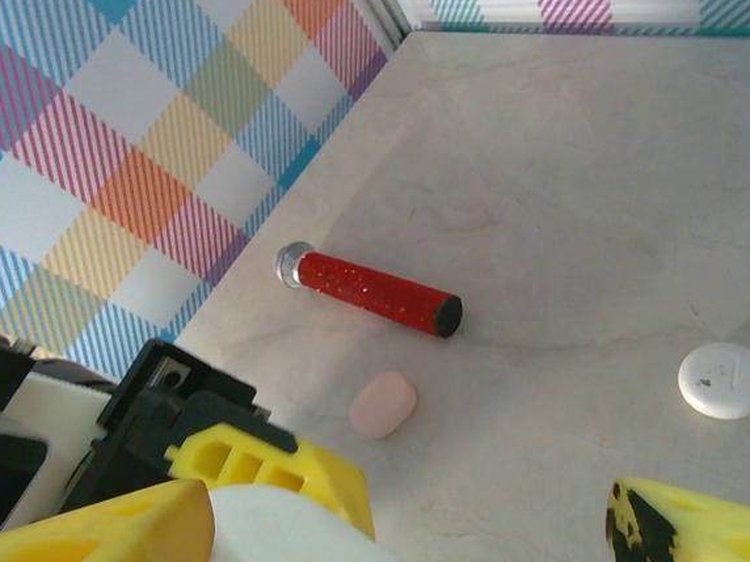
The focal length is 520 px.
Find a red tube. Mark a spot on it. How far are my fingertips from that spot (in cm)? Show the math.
Where the fingertips would meet: pixel (408, 506), depth ≈ 9.3 cm
Red tube: pixel (408, 303), depth ≈ 44.7 cm
Ahead = object depth - fingertip depth = 44.7 - 9.3 = 35.4 cm
Right of the fingertips ≈ 0.6 cm
Down from the fingertips ≈ -4.3 cm
Distance = sqrt(ahead^2 + right^2 + down^2) = sqrt(35.4^2 + 0.6^2 + (-4.3)^2) = 35.7 cm
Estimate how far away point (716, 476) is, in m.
0.311
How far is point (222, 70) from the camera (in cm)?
63.8
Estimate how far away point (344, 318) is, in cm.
53.0
